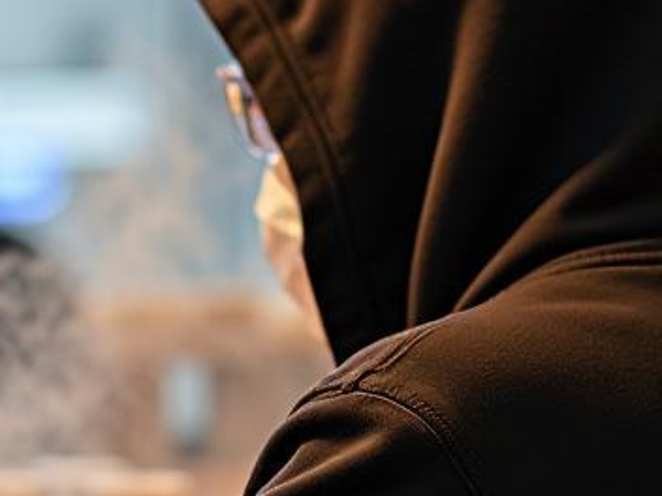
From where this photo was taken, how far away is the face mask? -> From where the picture was taken, the face mask is about 2.08 metres away.
